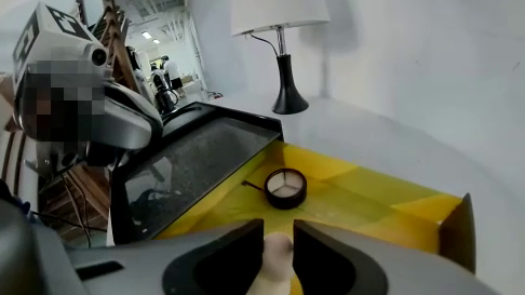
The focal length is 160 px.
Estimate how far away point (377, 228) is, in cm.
14.1
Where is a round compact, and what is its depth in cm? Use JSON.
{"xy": [286, 186], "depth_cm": 18.4}
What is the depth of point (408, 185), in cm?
13.2
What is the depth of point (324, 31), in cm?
36.6
